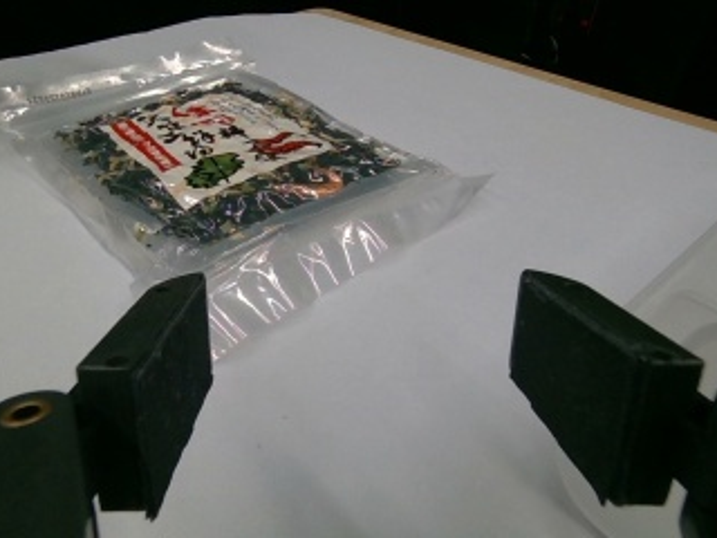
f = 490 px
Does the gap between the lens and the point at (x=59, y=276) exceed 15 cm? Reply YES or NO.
YES.
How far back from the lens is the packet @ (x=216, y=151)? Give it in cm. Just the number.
27.4
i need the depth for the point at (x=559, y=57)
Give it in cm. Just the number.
178.3
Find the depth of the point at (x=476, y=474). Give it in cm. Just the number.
15.7
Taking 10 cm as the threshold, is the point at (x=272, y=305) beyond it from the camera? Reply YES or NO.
YES.
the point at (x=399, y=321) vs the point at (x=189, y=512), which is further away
point at (x=399, y=321)
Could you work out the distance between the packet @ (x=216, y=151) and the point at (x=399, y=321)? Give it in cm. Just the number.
15.0
